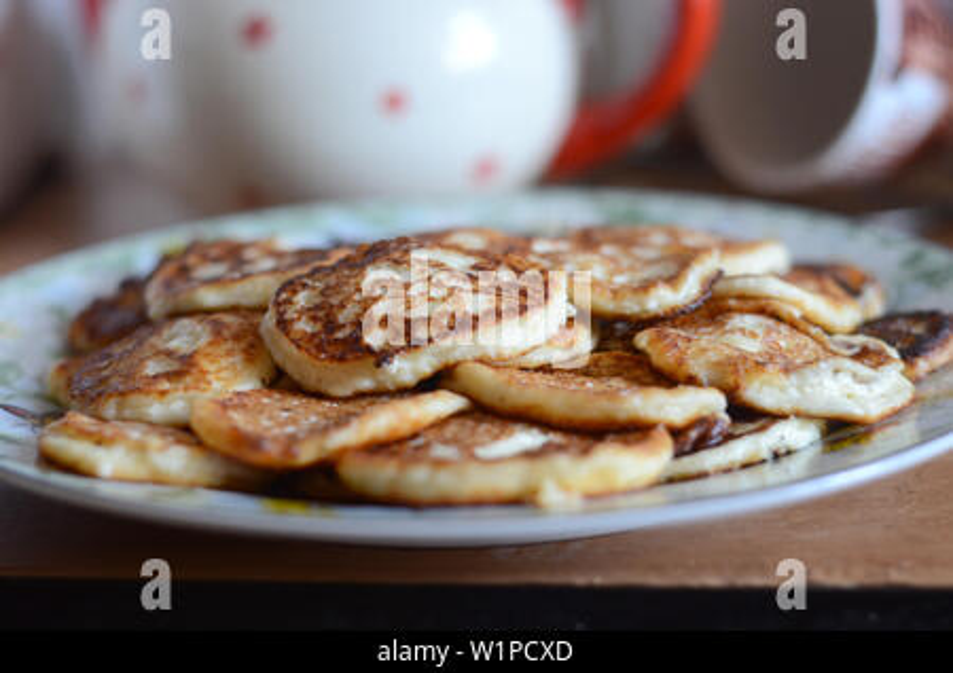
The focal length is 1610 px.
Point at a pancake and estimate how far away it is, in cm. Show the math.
Position in the image: (502, 464)
Edges: (337, 468), (668, 460)
Size in pixels = √((668 - 337)² + (468 - 460)²) = 331 px
True size ≈ 8.2 cm
Distance from the camera = focal length × true size / size in pixels = 1610 × 8.2 / 331 = 39.9 cm
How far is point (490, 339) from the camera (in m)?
0.443
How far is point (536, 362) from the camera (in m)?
0.454
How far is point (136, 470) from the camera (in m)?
0.415
